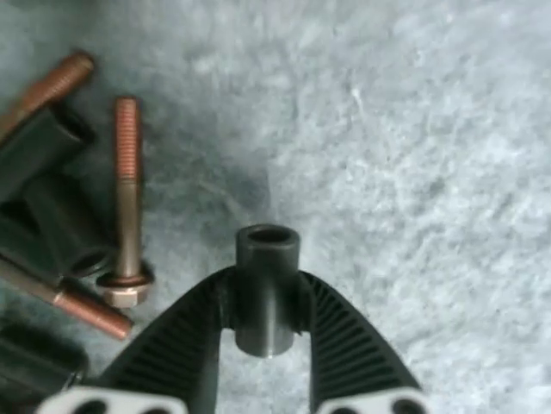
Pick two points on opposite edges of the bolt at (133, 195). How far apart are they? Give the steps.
Actual size ≈ 6.3 cm
Endpoints: (122, 307), (140, 131)
Size in the image = √((140 − 122)² + (307 − 131)²) = 177 px
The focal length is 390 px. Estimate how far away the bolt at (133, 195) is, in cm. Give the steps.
Depth = focal length × actual size / size in the image = 390 × 6.3 / 177 = 13.9 cm
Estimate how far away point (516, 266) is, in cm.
14.1
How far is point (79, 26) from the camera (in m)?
0.133
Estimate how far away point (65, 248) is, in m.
0.127
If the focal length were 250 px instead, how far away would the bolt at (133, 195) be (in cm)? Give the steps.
Depth = focal length × actual size / size in the image = 250 × 6.3 / 177 = 8.9 cm
